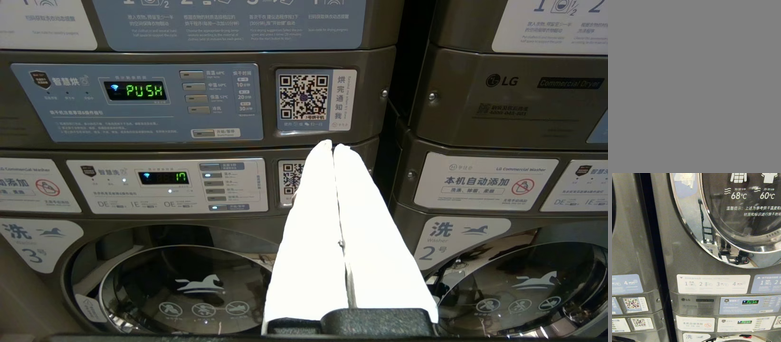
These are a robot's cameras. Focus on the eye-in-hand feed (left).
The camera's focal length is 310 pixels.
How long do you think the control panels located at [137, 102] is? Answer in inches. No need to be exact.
11

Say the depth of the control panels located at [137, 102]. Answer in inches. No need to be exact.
15

